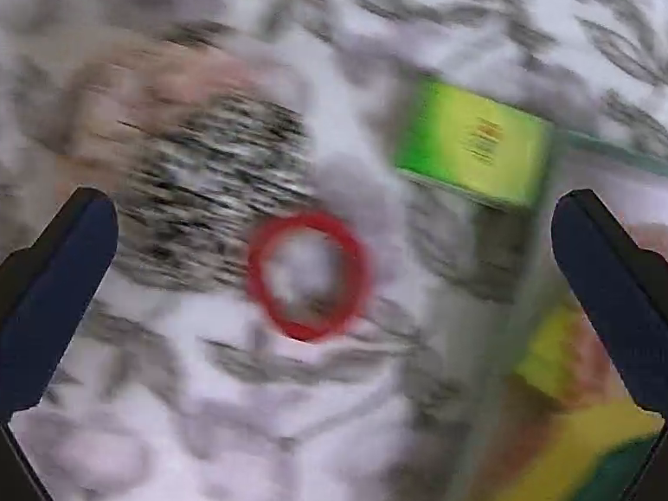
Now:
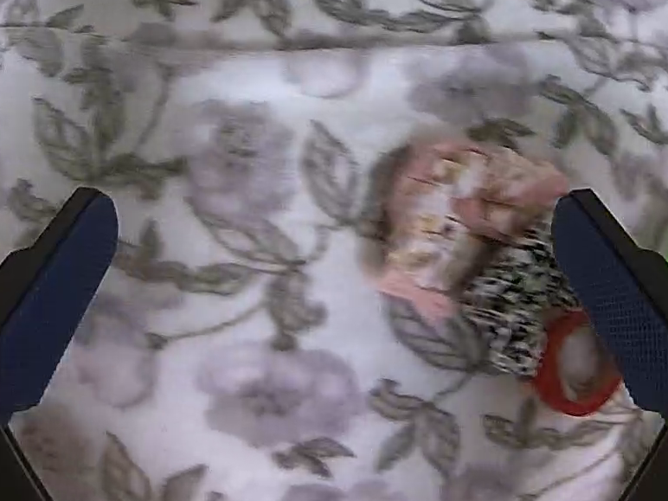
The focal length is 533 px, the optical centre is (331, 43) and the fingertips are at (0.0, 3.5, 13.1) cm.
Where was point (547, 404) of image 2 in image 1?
[276, 329]
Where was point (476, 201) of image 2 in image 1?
[148, 102]
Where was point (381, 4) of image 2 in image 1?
out of view
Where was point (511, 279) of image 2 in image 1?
[159, 174]
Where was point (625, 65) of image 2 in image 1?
out of view
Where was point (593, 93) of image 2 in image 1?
out of view
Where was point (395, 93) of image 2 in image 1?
[85, 14]
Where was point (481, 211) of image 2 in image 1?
[154, 112]
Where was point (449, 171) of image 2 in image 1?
[118, 76]
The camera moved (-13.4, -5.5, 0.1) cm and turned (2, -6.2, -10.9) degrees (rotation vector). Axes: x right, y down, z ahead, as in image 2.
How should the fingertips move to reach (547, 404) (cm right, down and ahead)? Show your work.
In image 1: (276, 329)
Lens distortion: too large to triangulate
Estimated depth ~ 20.2 cm
Right of the camera ~ 10.7 cm
Down from the camera ~ 17.8 cm
From the fingertips = (right, down, depth) - fingertips = (10.7, 17.8, 20.2) - (0.0, 3.5, 13.1) = (10.7, 14.3, 7.1) cm
Is that point where the fingertips would close? no
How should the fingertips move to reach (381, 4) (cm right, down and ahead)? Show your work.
In image 1: out of view, so can't triangulate
Estimated depth ~ 31.6 cm
Right of the camera = (x - centre x) * depth / focal length = (381 - 331) * 31.6 / 533 = 3.0 cm
Down from the camera = (y - centre y) * depth / focal length = (4 - 43) * 31.6 / 533 = -2.3 cm
From the fingertips = (right, down, depth) - fingertips = (3.0, -2.3, 31.6) - (0.0, 3.5, 13.1) = (3.0, -5.8, 18.5) cm
Is that point where the fingertips would close? no
